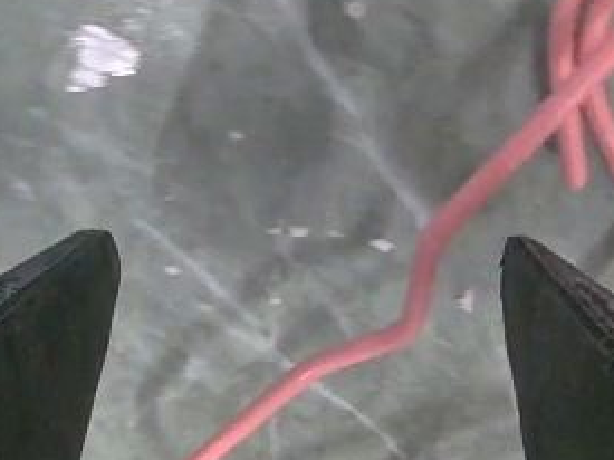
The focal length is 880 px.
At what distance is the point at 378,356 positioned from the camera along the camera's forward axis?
7.11 inches

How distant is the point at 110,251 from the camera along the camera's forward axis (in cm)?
15.2

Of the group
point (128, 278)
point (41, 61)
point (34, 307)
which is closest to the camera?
point (34, 307)

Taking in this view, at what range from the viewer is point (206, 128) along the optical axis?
159mm

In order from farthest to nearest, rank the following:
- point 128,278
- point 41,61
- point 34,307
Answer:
point 128,278 > point 41,61 > point 34,307

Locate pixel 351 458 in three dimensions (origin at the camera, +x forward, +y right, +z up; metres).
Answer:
(0.197, 0.010, -0.050)

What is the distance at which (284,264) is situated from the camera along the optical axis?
172 millimetres

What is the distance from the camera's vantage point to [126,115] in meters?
0.160

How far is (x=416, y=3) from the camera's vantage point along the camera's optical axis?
142 mm

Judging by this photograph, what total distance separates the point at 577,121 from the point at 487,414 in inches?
2.68

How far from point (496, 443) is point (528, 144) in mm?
71

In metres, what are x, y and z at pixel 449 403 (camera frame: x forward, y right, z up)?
(0.185, 0.030, -0.036)

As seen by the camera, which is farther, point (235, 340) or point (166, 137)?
point (235, 340)

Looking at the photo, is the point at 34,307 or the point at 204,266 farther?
the point at 204,266

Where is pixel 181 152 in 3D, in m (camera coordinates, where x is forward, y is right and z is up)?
(0.162, -0.023, 0.014)

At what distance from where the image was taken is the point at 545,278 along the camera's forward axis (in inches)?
5.07

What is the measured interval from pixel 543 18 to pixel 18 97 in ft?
0.310

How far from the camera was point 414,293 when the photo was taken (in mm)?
172

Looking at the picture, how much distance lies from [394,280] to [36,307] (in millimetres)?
72

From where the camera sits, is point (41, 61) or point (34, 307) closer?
point (34, 307)

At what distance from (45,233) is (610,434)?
11.7 cm

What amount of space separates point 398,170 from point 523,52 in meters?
0.031

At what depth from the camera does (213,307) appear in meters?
0.180
